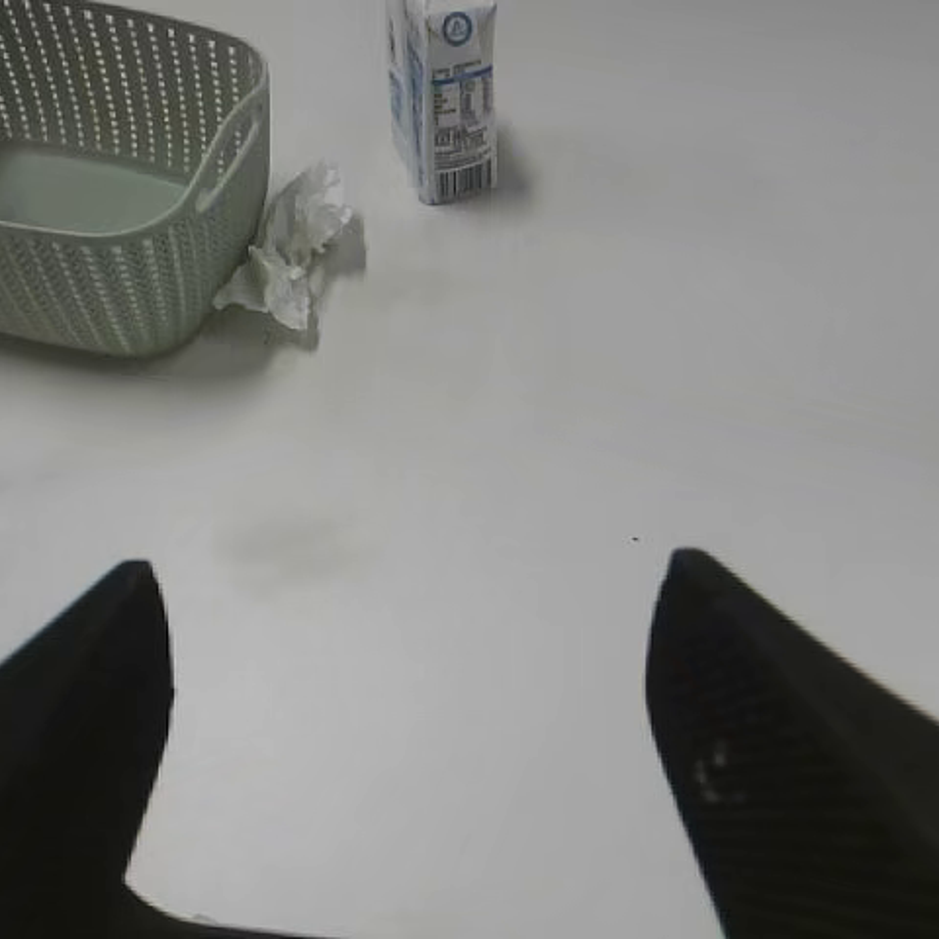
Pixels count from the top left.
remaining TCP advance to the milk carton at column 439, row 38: 14.3 inches
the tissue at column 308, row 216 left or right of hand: Left
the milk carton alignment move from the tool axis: 0.7 inches to the right / 2.2 inches up
